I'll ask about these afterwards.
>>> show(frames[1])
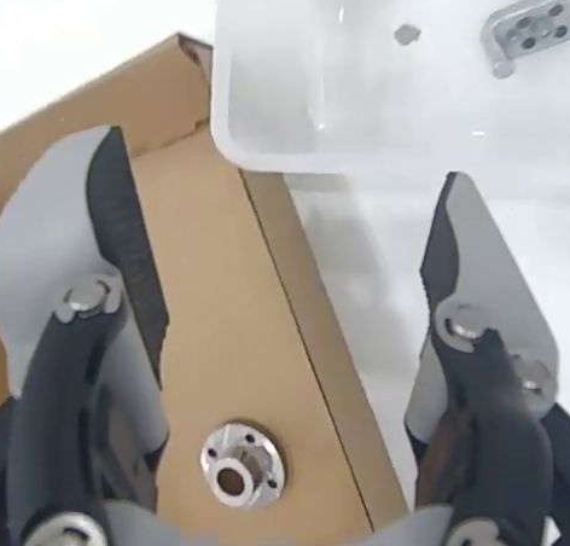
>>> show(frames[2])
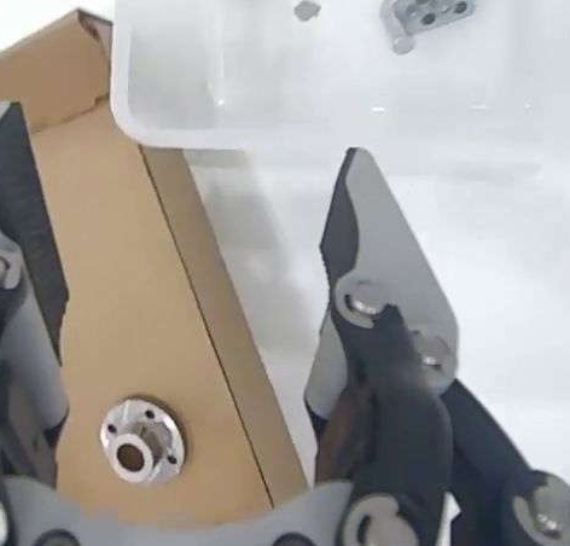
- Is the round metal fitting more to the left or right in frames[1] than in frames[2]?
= right
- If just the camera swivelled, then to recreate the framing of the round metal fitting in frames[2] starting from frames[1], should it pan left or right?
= right
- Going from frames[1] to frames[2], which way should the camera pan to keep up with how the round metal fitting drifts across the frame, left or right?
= left
